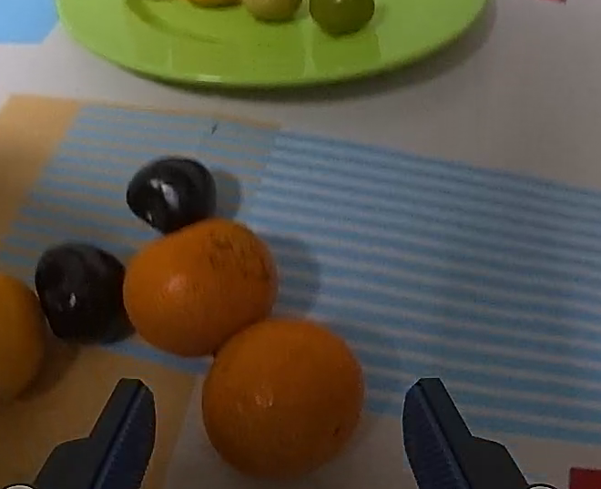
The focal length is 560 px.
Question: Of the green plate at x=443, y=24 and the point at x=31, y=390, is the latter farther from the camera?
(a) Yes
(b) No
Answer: b

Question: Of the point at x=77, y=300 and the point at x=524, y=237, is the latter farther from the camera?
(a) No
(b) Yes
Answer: b

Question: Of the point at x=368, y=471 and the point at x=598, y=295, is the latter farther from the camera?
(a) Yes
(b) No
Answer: a

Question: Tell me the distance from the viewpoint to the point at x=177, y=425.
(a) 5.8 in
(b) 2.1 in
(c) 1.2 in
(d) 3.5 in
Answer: a

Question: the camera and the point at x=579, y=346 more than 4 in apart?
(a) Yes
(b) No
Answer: a

